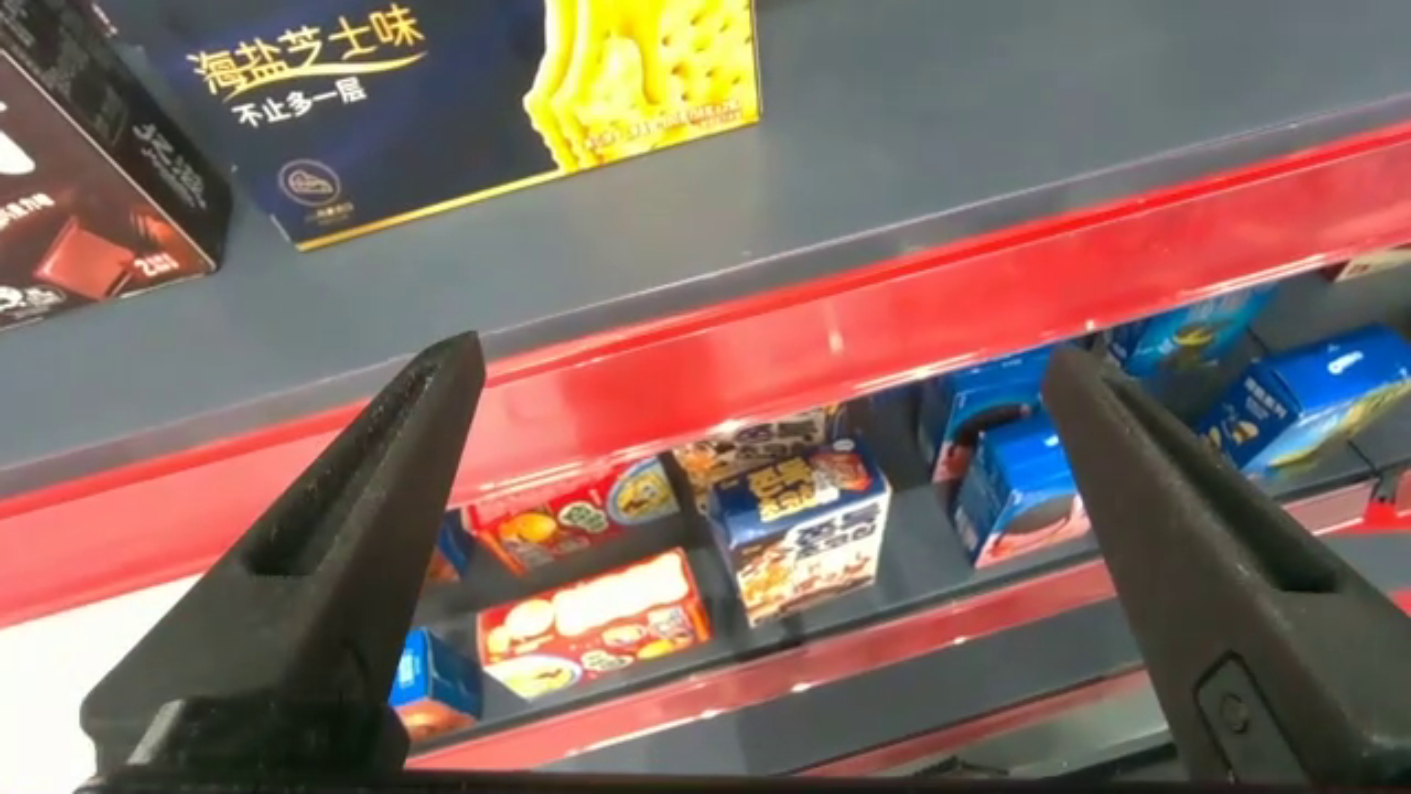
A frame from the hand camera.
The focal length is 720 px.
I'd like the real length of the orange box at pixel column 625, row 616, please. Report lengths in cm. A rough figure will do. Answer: 15cm or so.
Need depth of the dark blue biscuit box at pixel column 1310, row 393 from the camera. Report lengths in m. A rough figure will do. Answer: Depth: 0.46m.
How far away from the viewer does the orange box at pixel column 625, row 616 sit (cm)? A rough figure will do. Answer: Close to 49cm.
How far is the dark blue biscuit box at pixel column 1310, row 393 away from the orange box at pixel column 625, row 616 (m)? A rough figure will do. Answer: They're about 0.47m apart.
